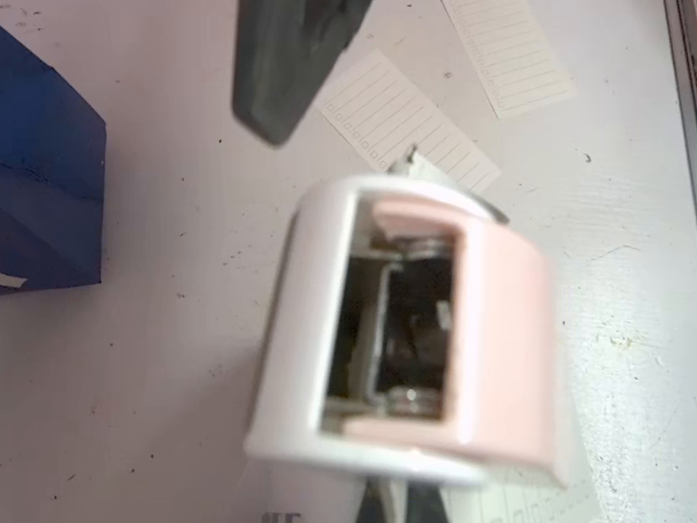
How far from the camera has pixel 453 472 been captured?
6.7 cm

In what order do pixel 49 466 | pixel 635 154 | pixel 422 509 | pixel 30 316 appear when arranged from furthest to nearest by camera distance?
pixel 635 154, pixel 30 316, pixel 49 466, pixel 422 509

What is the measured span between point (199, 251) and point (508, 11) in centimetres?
30.5

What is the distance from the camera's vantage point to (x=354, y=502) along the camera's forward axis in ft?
0.49

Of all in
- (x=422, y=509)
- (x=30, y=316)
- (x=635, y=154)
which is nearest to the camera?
(x=422, y=509)

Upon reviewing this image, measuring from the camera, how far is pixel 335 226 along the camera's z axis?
0.238 feet

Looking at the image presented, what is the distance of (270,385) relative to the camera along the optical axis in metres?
0.07

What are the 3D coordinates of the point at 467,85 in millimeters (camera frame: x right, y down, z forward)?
(94, -129, 423)

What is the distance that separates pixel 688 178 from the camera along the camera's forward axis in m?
0.40

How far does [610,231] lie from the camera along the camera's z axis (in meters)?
0.38

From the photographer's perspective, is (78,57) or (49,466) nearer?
(49,466)

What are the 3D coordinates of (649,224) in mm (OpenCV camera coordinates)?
(214, -25, 384)

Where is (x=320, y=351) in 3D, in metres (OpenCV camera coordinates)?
(-0.003, 0.010, 0.070)

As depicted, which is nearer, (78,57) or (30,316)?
(30,316)

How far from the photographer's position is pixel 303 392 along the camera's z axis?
0.227ft

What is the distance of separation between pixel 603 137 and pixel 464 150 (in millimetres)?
108

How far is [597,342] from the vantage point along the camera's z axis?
361mm

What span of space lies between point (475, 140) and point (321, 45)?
13.01 inches

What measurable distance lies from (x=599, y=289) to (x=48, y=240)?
0.33 meters

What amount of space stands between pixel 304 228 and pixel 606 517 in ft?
1.08

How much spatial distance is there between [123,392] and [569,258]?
0.966 feet

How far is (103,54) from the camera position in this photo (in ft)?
1.45

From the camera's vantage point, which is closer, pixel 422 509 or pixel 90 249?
pixel 422 509
